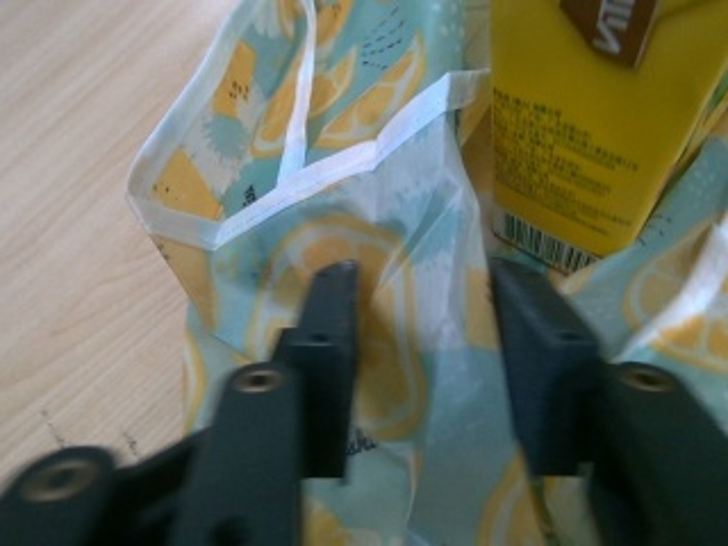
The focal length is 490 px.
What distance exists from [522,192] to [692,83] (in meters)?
0.055

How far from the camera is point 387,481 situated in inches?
5.16

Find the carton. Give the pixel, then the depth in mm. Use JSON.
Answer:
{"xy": [599, 117], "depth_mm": 91}

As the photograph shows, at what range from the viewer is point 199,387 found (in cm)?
16.4

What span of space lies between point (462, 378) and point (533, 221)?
67 mm

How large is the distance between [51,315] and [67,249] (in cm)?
3.0

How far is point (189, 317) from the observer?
0.579 feet

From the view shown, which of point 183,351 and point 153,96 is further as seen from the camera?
point 153,96

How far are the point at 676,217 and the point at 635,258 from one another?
1.8cm

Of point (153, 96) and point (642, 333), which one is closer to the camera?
point (642, 333)

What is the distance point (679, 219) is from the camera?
0.126 meters

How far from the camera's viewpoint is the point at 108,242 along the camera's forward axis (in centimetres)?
20.6

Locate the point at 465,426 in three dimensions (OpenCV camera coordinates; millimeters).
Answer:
(18, 27, 86)

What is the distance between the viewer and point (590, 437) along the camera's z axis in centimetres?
7.1

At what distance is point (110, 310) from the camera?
192 millimetres

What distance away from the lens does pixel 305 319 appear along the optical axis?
85 millimetres

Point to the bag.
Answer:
[392,217]

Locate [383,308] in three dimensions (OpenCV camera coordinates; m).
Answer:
(0.004, 0.007, 0.097)

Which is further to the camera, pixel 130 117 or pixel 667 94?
pixel 130 117
